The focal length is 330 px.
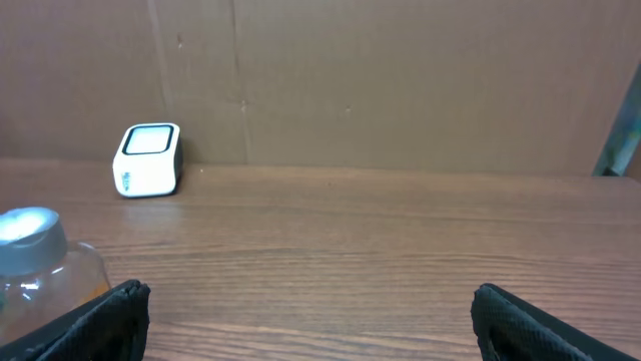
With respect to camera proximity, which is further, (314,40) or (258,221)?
(314,40)

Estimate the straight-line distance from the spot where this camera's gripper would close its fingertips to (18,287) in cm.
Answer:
17.2

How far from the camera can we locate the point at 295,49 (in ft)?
1.79

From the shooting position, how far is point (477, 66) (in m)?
0.54

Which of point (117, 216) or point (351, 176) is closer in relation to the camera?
point (117, 216)

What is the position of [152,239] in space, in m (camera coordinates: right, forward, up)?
(-0.215, 0.422, -0.078)

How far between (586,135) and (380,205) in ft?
1.33

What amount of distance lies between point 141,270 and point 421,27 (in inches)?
20.69

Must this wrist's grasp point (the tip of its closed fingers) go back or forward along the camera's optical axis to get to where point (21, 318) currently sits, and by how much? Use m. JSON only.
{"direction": "forward", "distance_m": 0.074}

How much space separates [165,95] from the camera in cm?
59.9

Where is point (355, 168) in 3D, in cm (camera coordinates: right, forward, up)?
(7.2, 62.8, 1.9)

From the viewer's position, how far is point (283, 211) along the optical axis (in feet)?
1.59

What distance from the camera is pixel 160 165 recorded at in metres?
0.50

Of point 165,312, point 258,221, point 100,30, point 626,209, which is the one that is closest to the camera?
point 165,312

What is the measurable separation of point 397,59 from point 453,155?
8.22 inches

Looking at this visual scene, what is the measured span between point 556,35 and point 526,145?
18.5 cm

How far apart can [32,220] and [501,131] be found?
0.64 meters

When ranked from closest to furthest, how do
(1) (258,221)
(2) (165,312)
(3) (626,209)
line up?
(2) (165,312) → (1) (258,221) → (3) (626,209)

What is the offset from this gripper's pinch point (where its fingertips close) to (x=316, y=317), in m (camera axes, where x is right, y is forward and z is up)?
(0.000, 0.215, -0.097)

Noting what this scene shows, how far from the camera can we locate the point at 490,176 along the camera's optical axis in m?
0.60

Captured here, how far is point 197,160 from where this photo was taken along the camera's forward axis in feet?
2.14

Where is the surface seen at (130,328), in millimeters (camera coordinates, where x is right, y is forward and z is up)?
(-48, 82, -38)

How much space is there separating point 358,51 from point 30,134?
676 mm

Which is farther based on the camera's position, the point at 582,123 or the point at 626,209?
the point at 582,123

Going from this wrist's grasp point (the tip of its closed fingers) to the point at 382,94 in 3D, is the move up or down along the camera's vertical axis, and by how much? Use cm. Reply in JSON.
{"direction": "up", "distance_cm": 18.2}

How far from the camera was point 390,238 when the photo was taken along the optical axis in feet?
1.40

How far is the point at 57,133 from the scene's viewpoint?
0.65 meters
